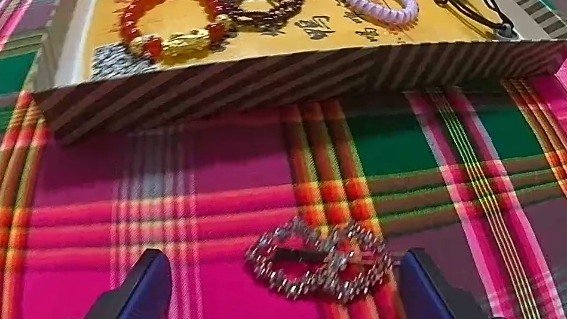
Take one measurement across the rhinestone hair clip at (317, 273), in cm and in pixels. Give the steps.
Real size ≈ 2.4 cm
Edges: (316, 297), (321, 230)
Size in the image = √((321 - 316)² + (297 - 230)²) = 67 px
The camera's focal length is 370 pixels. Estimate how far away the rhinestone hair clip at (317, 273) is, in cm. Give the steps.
Distance = focal length × real size / size in the image = 370 × 2.4 / 67 = 13.3 cm
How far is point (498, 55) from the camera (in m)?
0.18
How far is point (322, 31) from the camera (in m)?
0.20
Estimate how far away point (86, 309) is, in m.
0.11
